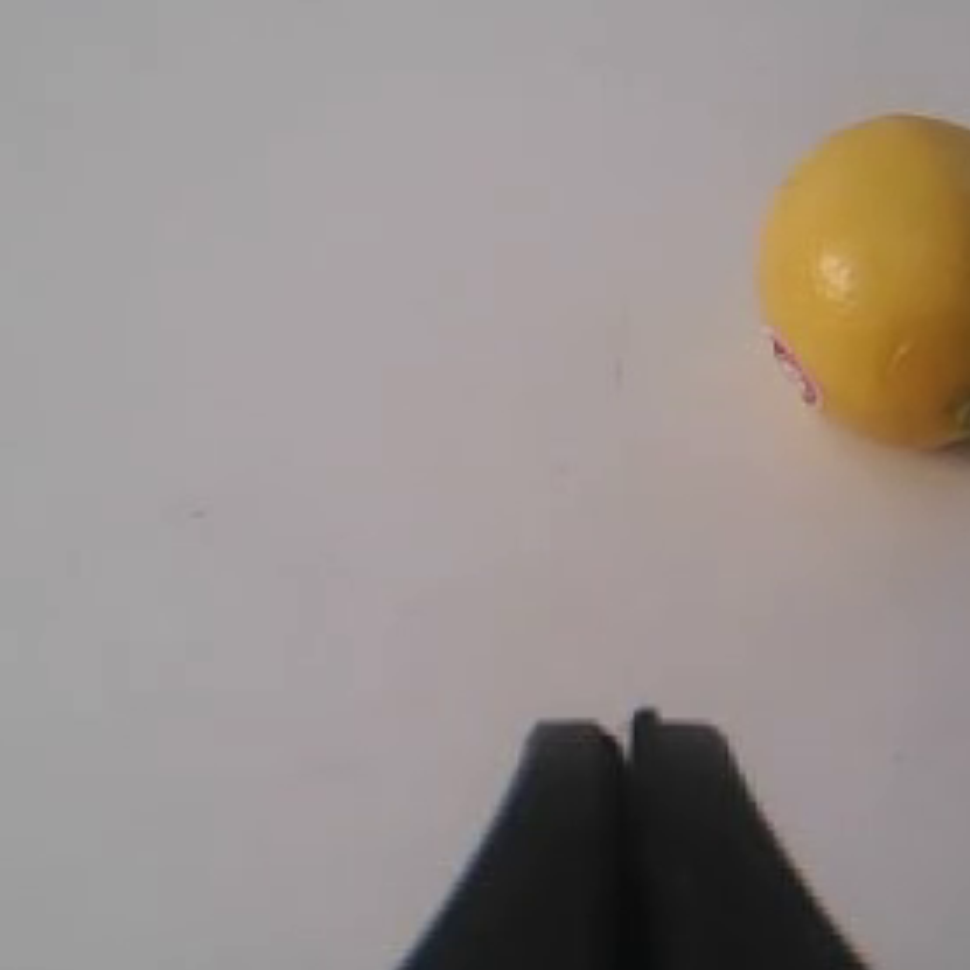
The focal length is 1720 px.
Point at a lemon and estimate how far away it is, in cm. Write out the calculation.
Pixel: (912, 239)
Opposite edges: (917, 117), (917, 446)
Size in the image = 446 − 117 = 329 px
Physical size ≈ 6.0 cm
Distance = focal length × physical size / size in the image = 1720 × 6.0 / 329 = 31.4 cm
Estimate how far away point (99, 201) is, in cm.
40.4
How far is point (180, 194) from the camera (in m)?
0.404
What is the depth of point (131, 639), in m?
0.300
